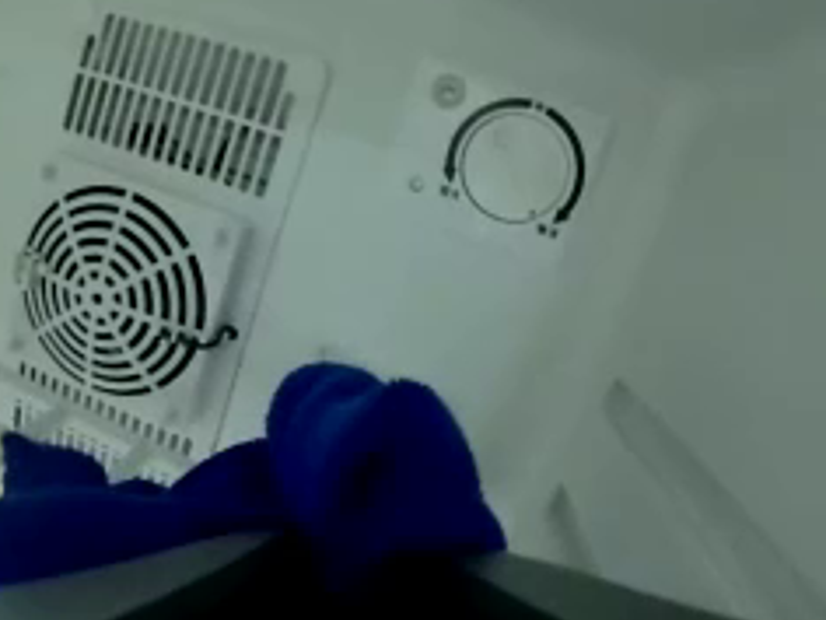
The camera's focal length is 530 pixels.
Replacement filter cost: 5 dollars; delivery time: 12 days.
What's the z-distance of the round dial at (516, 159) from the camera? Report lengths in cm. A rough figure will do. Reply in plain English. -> 17 centimeters.
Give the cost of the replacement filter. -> 5 dollars
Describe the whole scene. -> The photo looks into a pale, greenish-white interior with slotted vents and a circular grille on the left. A round disc framed by curved black arrows sits on a panel near the top. A dark blue, soft-looking fabric item lies across the bottom.
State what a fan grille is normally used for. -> It lets air pass through while keeping fingers and objects away from the fan blades.
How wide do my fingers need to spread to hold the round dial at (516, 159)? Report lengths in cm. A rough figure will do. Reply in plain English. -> Looks like 4 centimeters.
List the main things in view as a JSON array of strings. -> ["round fan grille", "slotted vent", "round dial with curved arrows", "blue cloth", "white panel"]
